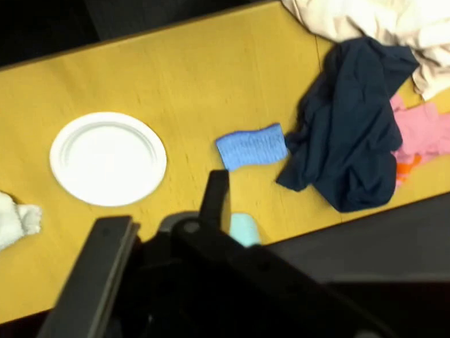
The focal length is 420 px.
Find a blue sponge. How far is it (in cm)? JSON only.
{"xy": [246, 147], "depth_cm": 68.4}
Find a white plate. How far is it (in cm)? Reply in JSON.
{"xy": [106, 153], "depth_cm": 67.0}
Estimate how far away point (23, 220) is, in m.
0.69
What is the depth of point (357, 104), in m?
0.63
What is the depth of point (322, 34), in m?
0.63
